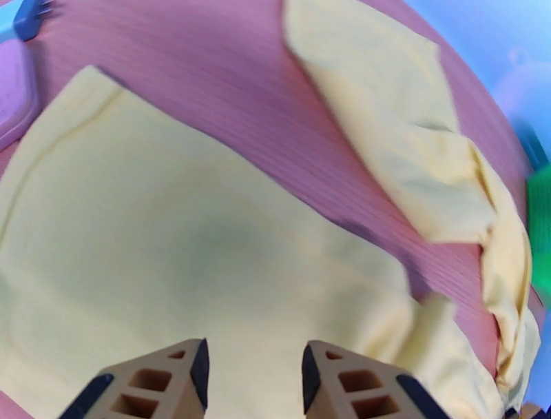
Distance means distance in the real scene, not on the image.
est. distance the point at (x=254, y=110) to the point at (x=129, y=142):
79 mm
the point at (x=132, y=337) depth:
128 mm
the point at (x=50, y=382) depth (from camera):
108 mm
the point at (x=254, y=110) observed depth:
175 mm
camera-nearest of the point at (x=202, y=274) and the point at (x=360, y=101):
the point at (x=202, y=274)
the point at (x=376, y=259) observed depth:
183 mm
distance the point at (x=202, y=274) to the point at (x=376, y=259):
115 mm
